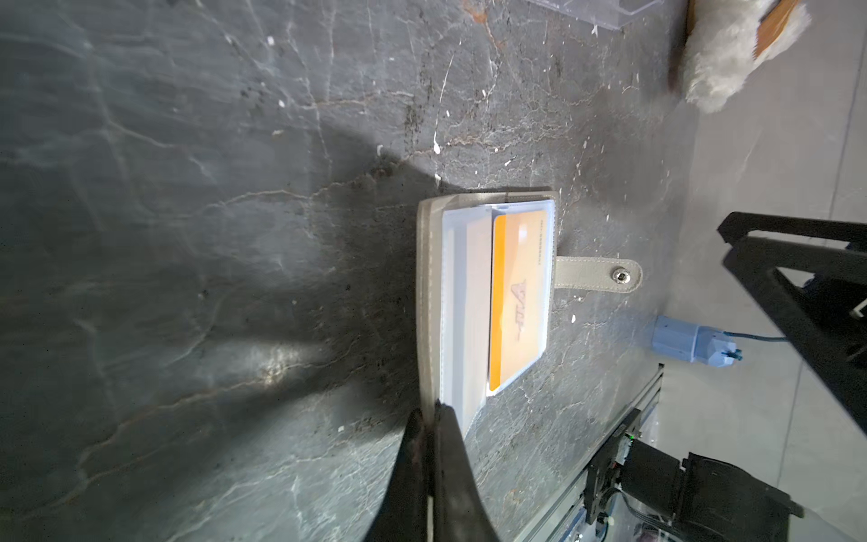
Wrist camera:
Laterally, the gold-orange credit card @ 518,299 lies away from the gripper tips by 2 inches to the right.
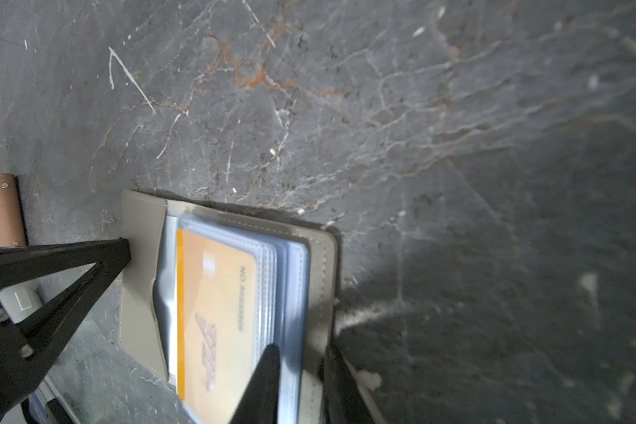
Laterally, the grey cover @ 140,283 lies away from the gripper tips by 4 inches to the left.
